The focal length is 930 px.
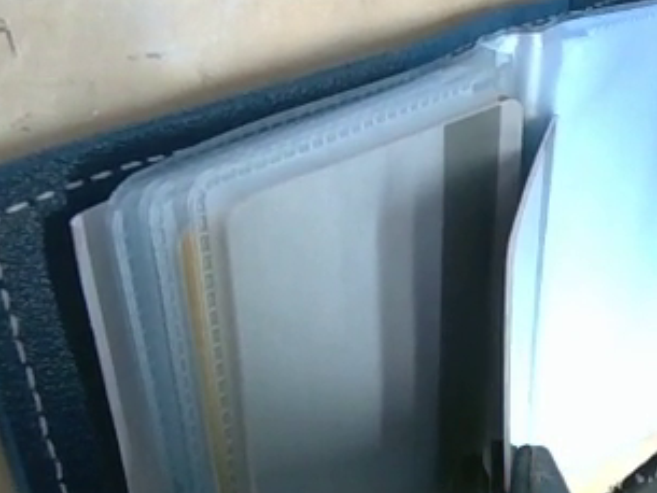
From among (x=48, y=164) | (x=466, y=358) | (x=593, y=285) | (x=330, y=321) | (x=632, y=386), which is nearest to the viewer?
(x=48, y=164)

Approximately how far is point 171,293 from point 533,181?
7.2cm

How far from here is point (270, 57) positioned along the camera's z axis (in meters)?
0.114

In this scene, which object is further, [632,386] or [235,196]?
[632,386]

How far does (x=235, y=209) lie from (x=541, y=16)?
75 mm

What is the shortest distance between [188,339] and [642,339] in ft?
0.414

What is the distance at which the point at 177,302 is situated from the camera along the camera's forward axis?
97mm

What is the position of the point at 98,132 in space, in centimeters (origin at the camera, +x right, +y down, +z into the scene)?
(-2.2, -1.1, 10.0)

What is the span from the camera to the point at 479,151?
0.438ft

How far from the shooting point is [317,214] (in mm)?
108

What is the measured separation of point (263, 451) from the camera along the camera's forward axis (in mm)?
111

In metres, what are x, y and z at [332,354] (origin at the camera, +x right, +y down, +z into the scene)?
(0.001, 0.013, 0.116)

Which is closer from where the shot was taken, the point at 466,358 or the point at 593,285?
the point at 466,358

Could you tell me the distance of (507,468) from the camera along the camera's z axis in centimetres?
12.7

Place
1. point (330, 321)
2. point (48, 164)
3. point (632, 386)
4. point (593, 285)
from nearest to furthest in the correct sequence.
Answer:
point (48, 164) → point (330, 321) → point (593, 285) → point (632, 386)

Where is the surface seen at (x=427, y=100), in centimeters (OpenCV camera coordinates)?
(1.3, -1.8, 12.0)

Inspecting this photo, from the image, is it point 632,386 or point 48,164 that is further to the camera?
point 632,386

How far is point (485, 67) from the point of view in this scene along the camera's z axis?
13.2 cm

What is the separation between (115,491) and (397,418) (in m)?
0.041

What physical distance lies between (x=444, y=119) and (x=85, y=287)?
52 millimetres

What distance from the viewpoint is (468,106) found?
0.422 ft

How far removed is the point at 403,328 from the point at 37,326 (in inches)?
1.92

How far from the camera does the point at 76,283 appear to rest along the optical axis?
9.7 cm
